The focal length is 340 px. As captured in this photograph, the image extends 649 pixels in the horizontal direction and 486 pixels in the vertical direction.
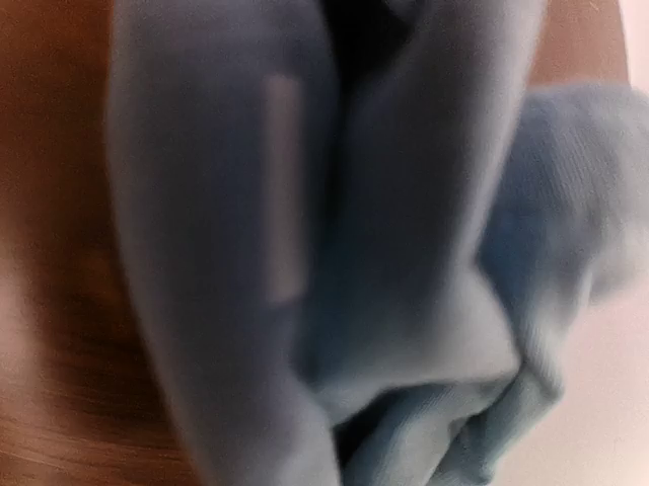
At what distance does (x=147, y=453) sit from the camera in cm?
6.4

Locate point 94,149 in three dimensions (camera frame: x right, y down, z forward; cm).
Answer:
(-4.1, -1.6, 4.9)

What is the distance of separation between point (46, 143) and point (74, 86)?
0.01m

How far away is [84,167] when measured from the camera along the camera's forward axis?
0.161 feet

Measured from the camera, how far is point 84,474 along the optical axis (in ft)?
0.16

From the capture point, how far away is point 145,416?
0.232 ft

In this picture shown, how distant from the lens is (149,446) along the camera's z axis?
0.216 feet

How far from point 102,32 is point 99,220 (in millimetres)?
34

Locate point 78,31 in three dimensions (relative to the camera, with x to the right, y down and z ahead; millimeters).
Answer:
(-42, -35, 40)

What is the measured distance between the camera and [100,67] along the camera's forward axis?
0.04 metres

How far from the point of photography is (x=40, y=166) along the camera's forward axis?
0.146ft

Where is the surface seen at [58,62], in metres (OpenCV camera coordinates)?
(-0.046, -0.030, 0.040)

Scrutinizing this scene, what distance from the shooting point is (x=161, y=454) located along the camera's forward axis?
0.07 m

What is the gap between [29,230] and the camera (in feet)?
0.15
